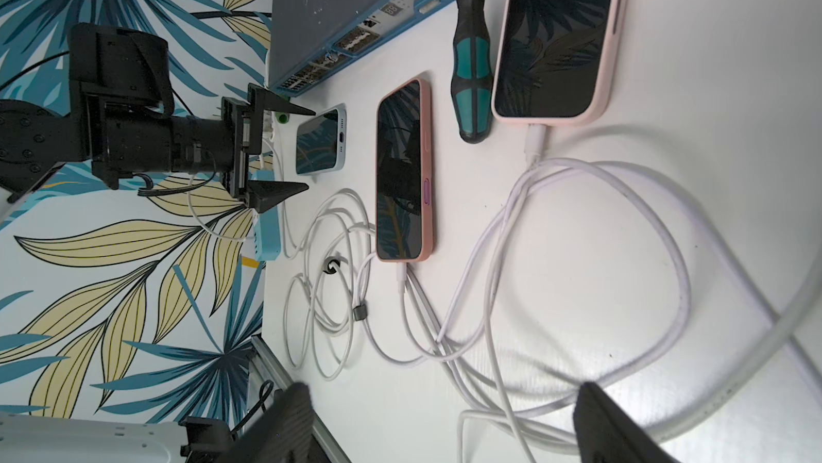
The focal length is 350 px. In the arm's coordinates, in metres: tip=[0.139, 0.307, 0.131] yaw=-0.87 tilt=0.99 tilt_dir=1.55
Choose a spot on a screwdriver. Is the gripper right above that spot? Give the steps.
Screwdriver: at (471, 85)
Where the gripper would land: (625, 333)
Error right in the image ≈ -0.078 m
Error up in the image ≈ 0.139 m
Image right, in the arm's axes = (cos(yaw), sin(yaw)) = (cos(-0.87), sin(-0.87)) = (0.645, -0.764)
Image up, in the arm's axes = (-sin(yaw), cos(yaw)) = (0.764, 0.645)
Move = error right · image right + error up · image up = -0.078 · (0.645, -0.764) + 0.139 · (0.764, 0.645) = (0.056, 0.149) m
Goal = tip + move = (0.139, 0.307) + (0.056, 0.149) = (0.195, 0.456) m
Distance to move = √(0.056² + 0.149²) = 0.159 m
Lined up (within 0.02 m)? 0.159 ≥ 0.02, so no
